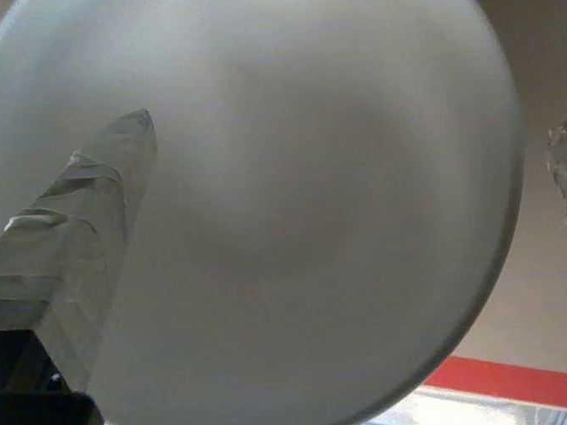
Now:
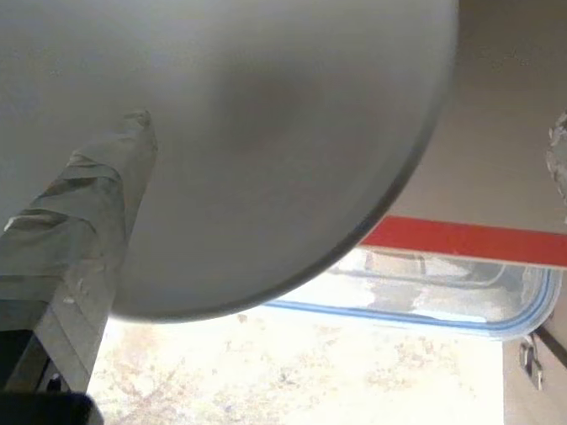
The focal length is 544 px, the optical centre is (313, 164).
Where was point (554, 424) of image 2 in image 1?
out of view
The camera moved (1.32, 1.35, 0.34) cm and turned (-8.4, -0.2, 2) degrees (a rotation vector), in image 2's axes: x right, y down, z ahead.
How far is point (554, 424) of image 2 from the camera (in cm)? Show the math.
In image 1: out of view, so can't triangulate
Depth ≈ 41.4 cm
